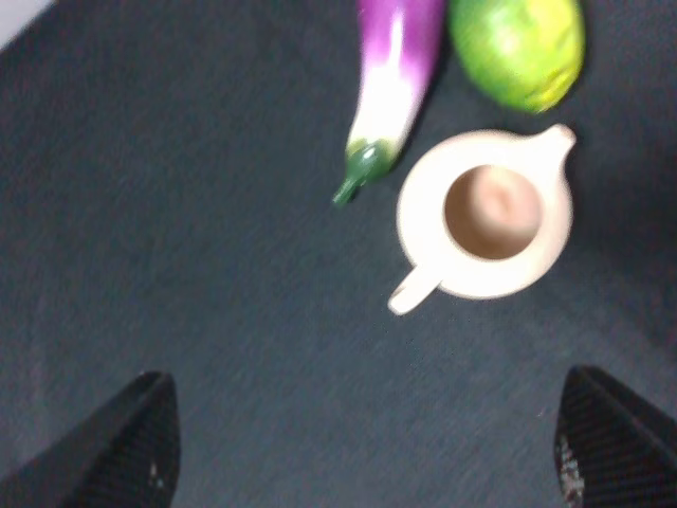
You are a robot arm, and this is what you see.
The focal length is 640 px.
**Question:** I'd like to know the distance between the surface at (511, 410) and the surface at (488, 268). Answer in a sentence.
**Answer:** Between the surface at (511, 410) and the surface at (488, 268), the distance is 0.101 m.

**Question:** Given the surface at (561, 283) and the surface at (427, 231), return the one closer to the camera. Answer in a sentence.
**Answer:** Between the surface at (561, 283) and the surface at (427, 231), the one more in the foreground is the surface at (427, 231).

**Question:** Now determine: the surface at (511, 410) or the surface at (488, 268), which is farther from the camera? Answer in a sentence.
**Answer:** Out of the surface at (511, 410) and the surface at (488, 268), the one further from the camera is the surface at (511, 410).

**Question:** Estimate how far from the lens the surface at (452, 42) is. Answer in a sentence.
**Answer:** The distance from the camera to the surface at (452, 42) comes out to 0.366 m.

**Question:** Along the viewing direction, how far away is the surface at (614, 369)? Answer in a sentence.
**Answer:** The estimated depth of the surface at (614, 369) from the camera is 0.366 m.

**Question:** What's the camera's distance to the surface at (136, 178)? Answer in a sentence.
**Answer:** The surface at (136, 178) lies at roughly 0.378 m from the camera.

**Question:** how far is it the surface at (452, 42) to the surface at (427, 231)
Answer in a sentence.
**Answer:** The distance from the surface at (452, 42) to the surface at (427, 231) is 0.121 m.

